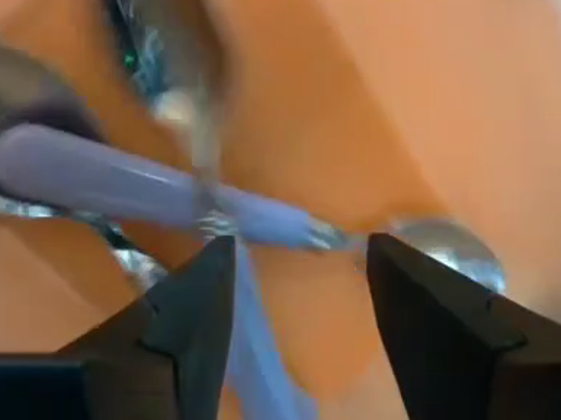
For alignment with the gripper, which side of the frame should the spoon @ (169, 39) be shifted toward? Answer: Right
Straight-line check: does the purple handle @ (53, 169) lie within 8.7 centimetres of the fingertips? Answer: Yes
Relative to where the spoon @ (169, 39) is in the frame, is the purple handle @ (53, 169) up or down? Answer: Down
